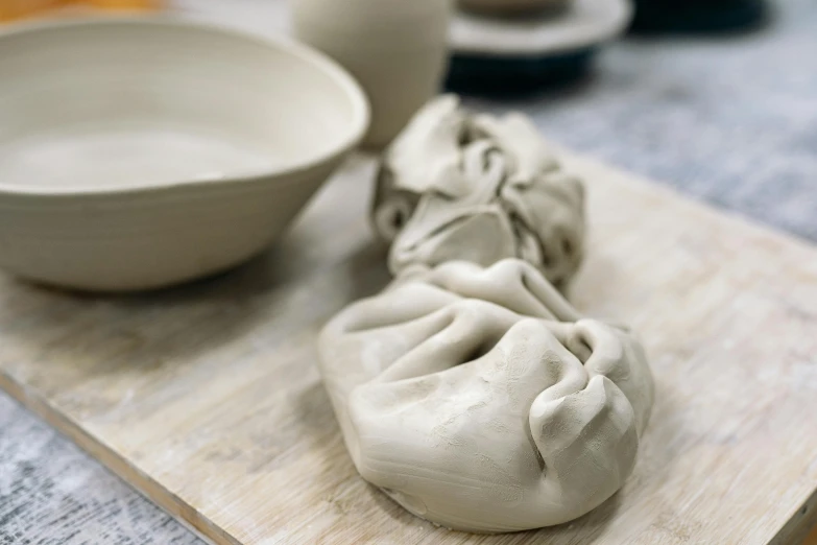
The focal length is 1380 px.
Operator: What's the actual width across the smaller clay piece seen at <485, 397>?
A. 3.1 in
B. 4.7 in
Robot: B.
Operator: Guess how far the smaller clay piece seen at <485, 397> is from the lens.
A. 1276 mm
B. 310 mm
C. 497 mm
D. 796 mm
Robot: C.
